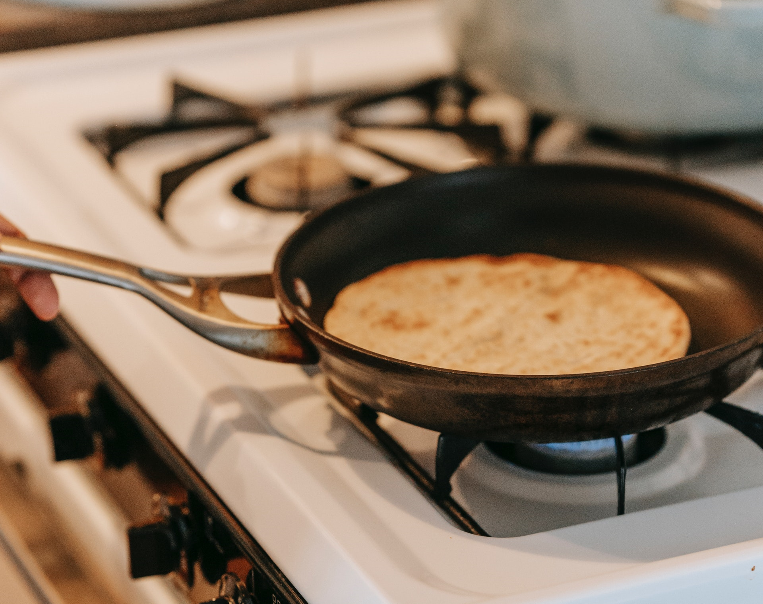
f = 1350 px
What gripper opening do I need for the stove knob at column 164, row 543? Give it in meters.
0.035 m
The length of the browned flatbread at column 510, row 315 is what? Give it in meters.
0.172 m or so.
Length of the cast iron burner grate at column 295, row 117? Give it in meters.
Around 0.276 m, longest side.
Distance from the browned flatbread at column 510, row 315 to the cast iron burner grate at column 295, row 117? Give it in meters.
It's about 0.336 m.
